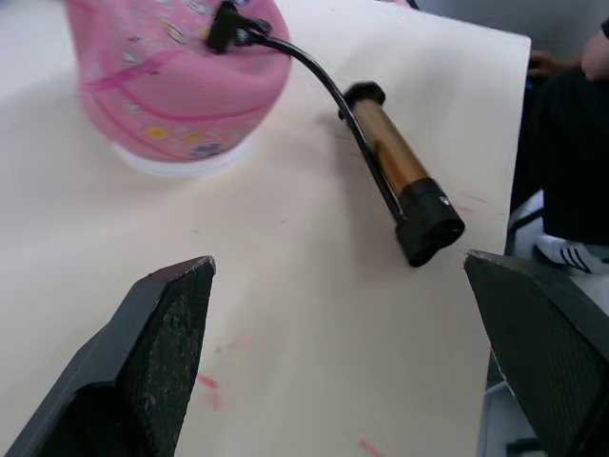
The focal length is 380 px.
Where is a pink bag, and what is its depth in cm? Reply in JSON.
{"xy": [166, 99], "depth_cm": 20.1}
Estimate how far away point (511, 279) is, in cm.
8.2
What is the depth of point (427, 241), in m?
0.23
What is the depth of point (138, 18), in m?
0.20
